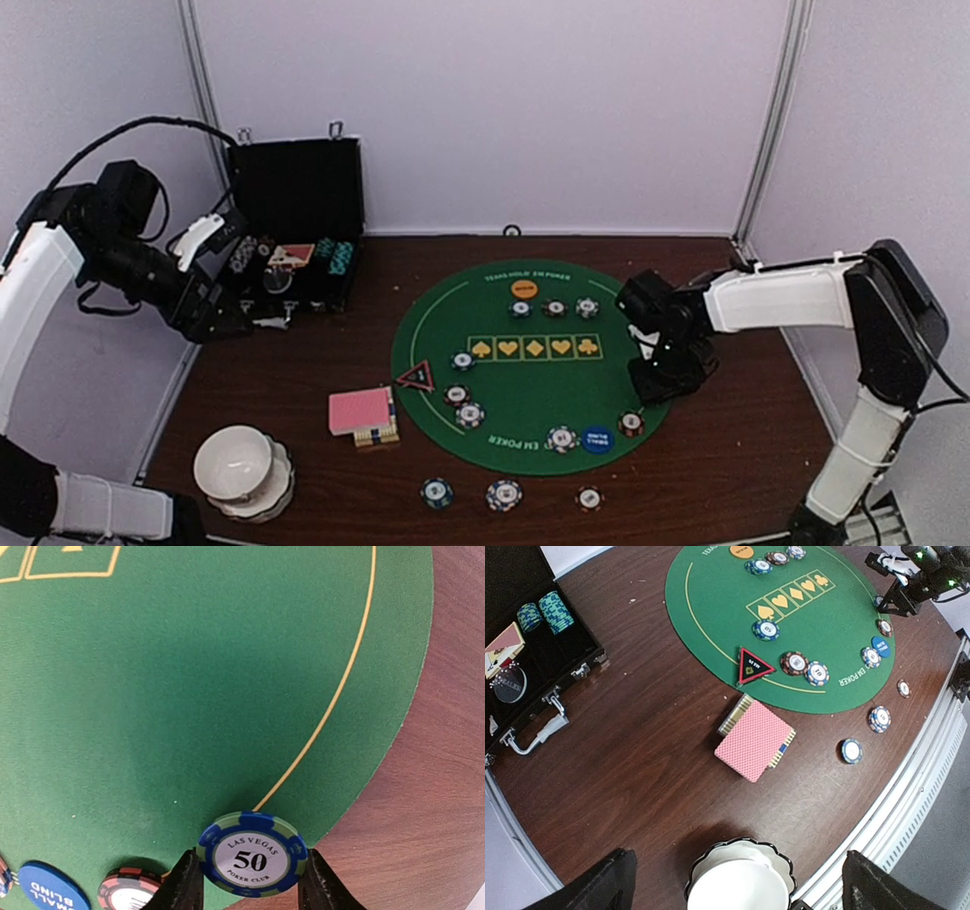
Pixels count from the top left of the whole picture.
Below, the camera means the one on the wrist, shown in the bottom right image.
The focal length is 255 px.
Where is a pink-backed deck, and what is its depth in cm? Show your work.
Pixel: (756, 740)
Edge pixels: (734, 727), (773, 757)
Span in pixels = sqrt((773 - 734)**2 + (757 - 727)**2) = 49 px
Actual span ~ 6.3 cm
Distance = focal length * actual span / span in pixels = 255 * 6.3 / 49 = 32.8 cm
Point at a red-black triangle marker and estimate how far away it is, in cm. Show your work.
Pixel: (756, 667)
Edge pixels: (739, 666), (773, 668)
Span in pixels = sqrt((773 - 739)**2 + (668 - 666)**2) = 34 px
Actual span ~ 5.2 cm
Distance = focal length * actual span / span in pixels = 255 * 5.2 / 34 = 39.0 cm
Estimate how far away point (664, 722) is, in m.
0.34
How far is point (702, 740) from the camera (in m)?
0.35
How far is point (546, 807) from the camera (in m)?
0.29
